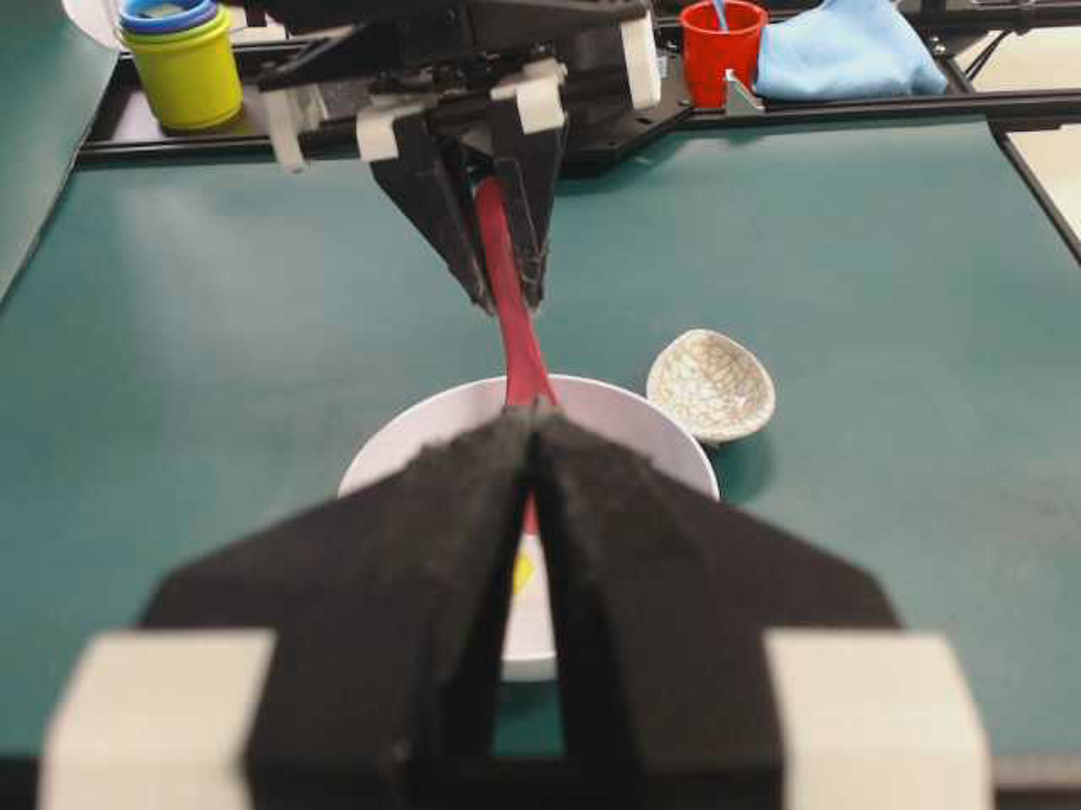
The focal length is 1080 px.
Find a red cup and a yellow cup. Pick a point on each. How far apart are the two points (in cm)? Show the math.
Red cup: at (723, 48), depth ≈ 75.0 cm
Yellow cup: at (183, 73), depth ≈ 77.0 cm
Offset in the image plane ≈ 38.5 cm
Depth offset = 77.0 - 75.0 = 2.0 cm
Distance = sqrt(offset in the image plane^2 + depth offset^2) = sqrt(38.5^2 + 2.0^2) = 38.6 cm
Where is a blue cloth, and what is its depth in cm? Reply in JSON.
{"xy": [845, 54], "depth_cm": 78.8}
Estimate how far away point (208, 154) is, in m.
0.78
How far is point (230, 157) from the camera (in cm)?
77.3
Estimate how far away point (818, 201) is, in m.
0.68
